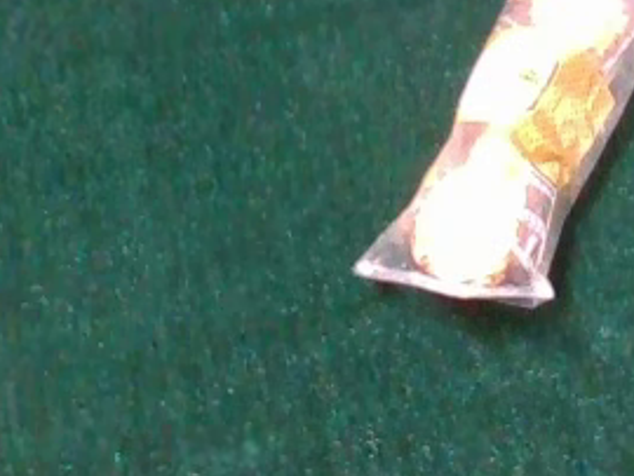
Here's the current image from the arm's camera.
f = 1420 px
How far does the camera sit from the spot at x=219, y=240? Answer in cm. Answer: Roughly 41.2 cm.
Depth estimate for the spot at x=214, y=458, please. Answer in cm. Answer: Roughly 38.0 cm.
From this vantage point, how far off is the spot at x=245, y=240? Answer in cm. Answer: Roughly 41.2 cm.
